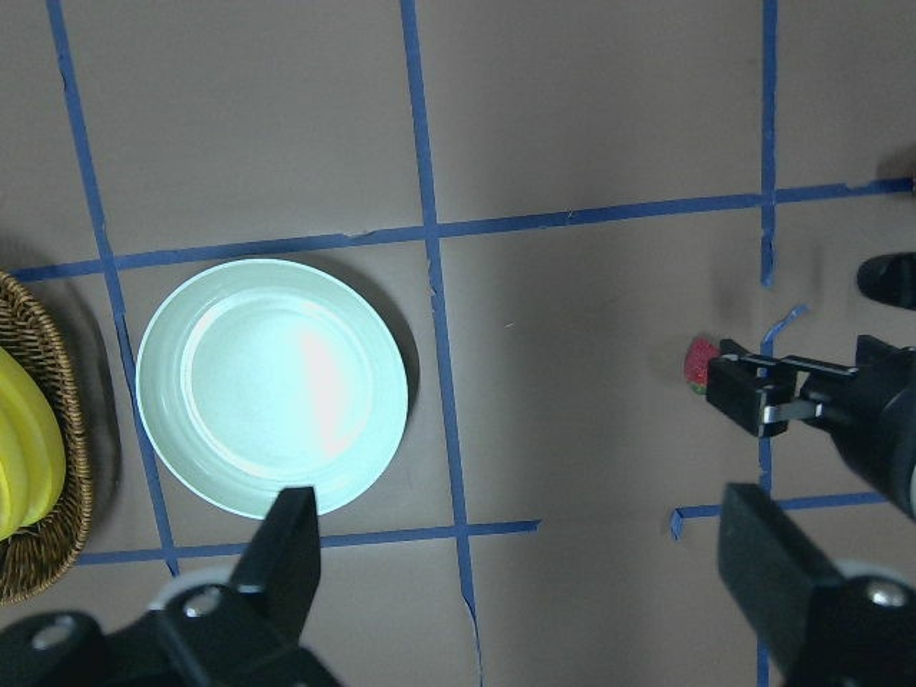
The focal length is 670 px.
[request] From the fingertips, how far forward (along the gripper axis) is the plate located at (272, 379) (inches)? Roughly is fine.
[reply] About 13 inches, forward only.
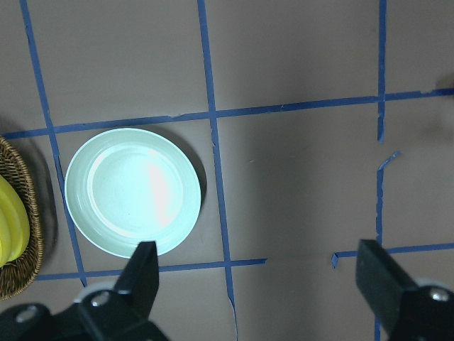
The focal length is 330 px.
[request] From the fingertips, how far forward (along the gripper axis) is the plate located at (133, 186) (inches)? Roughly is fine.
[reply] About 13 inches, forward only.
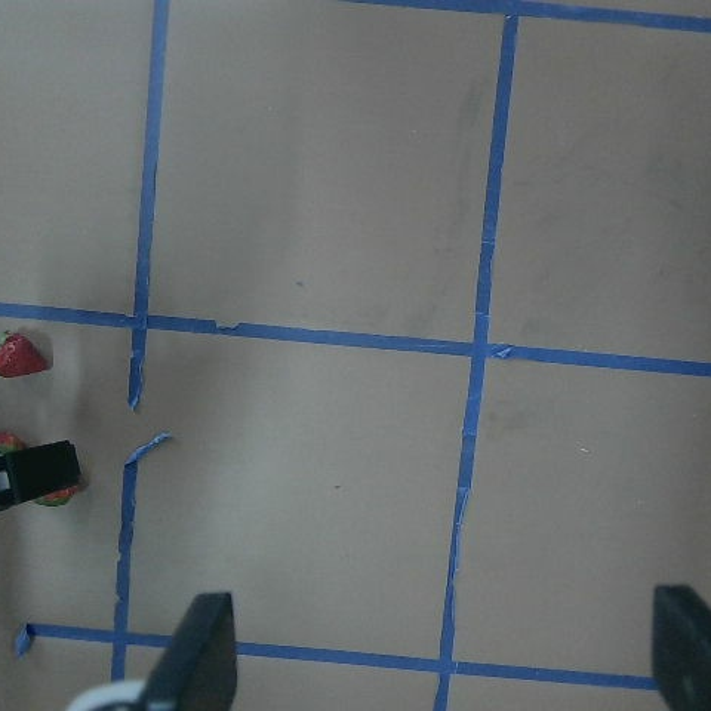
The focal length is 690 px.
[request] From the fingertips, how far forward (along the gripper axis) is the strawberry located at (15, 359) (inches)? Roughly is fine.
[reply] About 12 inches, forward only.
